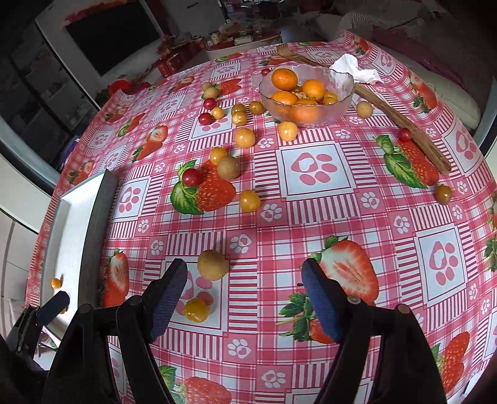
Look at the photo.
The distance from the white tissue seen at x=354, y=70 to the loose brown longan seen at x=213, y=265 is 35 centimetres.
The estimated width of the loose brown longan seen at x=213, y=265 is 3 centimetres.
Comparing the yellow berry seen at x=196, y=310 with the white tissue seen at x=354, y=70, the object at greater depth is the white tissue.
